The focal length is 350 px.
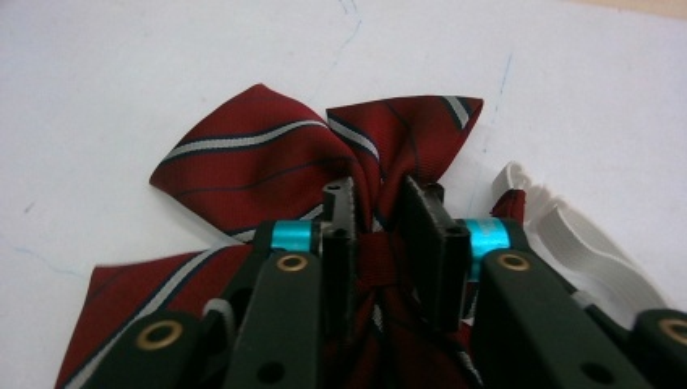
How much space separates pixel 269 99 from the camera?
121 mm

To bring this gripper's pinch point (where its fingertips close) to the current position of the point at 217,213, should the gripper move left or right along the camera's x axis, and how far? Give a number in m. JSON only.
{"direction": "left", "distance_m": 0.044}

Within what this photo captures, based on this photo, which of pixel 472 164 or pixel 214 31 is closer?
pixel 472 164

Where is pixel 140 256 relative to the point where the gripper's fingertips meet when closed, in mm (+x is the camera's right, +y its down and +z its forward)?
(-75, 12, 2)

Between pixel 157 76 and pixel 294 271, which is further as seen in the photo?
pixel 157 76

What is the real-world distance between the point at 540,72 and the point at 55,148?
0.21 meters

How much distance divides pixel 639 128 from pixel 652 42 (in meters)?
0.06

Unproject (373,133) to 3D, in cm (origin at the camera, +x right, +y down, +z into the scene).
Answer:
(0.9, -1.9, 10.6)

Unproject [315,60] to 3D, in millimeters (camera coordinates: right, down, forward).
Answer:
(-13, -62, 162)

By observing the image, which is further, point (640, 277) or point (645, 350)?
point (640, 277)

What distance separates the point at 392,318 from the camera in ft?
0.28

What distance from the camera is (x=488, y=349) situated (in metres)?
0.07

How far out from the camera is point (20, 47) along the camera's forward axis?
0.559 feet

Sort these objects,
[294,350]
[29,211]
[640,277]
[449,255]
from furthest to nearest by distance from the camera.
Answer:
[29,211] → [640,277] → [449,255] → [294,350]

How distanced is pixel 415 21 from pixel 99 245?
0.550ft

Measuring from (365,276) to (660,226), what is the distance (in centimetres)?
10.5

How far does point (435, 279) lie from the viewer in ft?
0.25

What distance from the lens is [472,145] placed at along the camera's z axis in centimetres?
13.6

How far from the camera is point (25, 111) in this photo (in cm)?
14.9

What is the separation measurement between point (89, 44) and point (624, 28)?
26.2 centimetres

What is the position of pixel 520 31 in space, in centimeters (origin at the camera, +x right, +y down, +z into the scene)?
(8.8, -8.0, 17.1)

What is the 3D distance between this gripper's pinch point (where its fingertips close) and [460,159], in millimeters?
46

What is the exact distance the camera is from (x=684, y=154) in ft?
0.43

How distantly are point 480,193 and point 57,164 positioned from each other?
6.27 inches

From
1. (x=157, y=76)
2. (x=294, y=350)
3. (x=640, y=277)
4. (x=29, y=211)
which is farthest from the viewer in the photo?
(x=157, y=76)

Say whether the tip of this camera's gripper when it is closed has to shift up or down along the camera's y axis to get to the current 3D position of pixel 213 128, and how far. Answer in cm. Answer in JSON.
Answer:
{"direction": "up", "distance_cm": 3.0}

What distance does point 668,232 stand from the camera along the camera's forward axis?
0.382 ft
